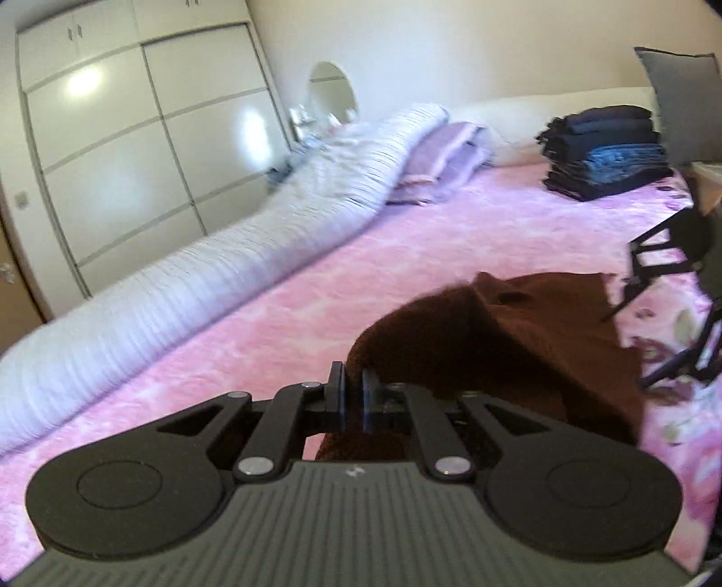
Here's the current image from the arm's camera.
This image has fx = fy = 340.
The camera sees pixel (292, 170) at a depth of 186.8 centimeters.
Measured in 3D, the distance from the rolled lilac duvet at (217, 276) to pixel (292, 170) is 137.0 centimeters.
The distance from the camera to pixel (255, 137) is 198.1 centimeters.
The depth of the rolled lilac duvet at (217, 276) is 67.1 centimeters.
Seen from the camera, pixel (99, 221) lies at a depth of 146.5 centimeters.
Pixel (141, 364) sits 55.1 centimeters from the camera.
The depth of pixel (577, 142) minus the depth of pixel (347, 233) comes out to -25.9 centimeters.
